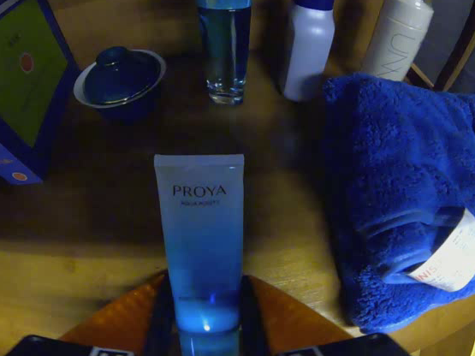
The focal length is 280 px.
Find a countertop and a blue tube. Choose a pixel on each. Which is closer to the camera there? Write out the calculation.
Countertop: at (39, 263), depth ≈ 18.7 cm
Blue tube: at (202, 246), depth ≈ 11.1 cm
Compare the depths: 11.1 < 18.7
Closer: blue tube
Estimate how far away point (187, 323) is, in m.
0.119
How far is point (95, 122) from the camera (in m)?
0.255
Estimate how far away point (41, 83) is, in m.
0.209
